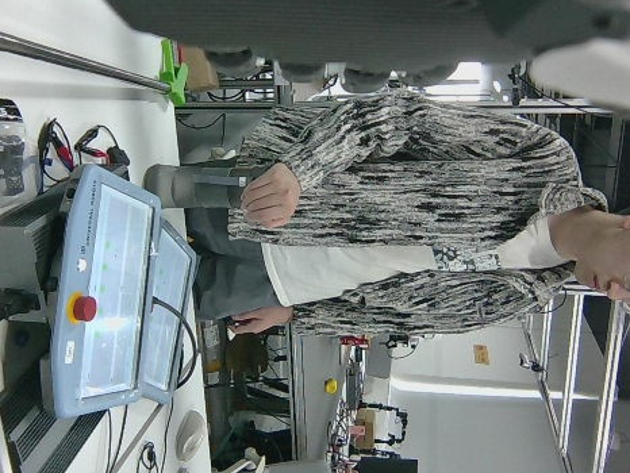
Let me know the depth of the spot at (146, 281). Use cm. 90.6 centimeters
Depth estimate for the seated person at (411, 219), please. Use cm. 110.7 centimeters
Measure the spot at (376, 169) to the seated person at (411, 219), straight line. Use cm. 10.8 centimeters
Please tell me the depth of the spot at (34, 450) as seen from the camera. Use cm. 74.3 centimeters
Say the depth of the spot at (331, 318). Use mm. 1272 millimeters
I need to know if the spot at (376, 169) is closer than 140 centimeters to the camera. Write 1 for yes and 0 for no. 1
